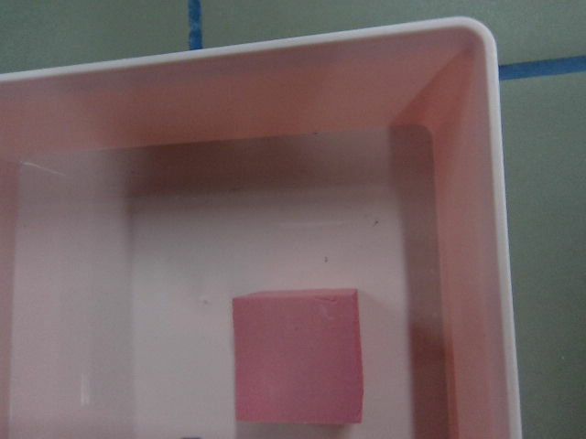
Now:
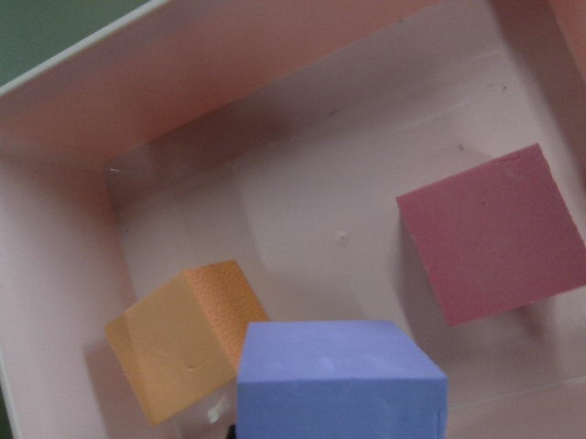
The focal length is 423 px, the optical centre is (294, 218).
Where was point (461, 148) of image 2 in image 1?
[326, 260]
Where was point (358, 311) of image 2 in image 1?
[197, 369]
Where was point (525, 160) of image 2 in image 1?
[339, 305]
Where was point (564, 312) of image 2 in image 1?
[359, 427]
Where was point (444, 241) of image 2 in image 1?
[257, 349]
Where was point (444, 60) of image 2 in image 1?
[338, 180]
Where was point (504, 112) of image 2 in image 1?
[369, 243]
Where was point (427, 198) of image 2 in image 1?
[256, 307]
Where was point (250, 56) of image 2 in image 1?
[171, 121]
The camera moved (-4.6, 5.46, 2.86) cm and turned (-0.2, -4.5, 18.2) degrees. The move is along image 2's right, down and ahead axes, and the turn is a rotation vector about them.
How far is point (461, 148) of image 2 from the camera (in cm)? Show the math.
Same point in image 1: (326, 260)
Lens distortion: small
With the camera's turn undone = (326, 260) rotated by (0.2, 4.5, -18.2) degrees = (371, 241)
Shift in y = 241 − 148 = 93 px
Pixels from centre = 241 − 218 = 23 px
Depth = (focal length × move down − pixels from centre × move ahead) ÷ shift = (423 × 5.46 − 23 × 2.86) ÷ 93 = (2309.58 − 65.78) ÷ 93 = 2243.8 ÷ 93 = 24.1 cm
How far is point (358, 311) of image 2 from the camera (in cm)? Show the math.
Same point in image 1: (197, 369)
Lens distortion: small
With the camera's turn undone = (197, 369) rotated by (0.2, 4.5, -18.2) degrees = (282, 383)
Shift in x = 282 − 358 = -76 px
Pixels from centre = 282 − 294 = -12 px
Depth = (focal length × move right − pixels from centre × move ahead) ÷ shift = (423 × (-4.6) − (-12) × 2.86) ÷ (-76) = (-1945.8 − (-34.32)) ÷ (-76) = -1911.48 ÷ (-76) = 25.2 cm
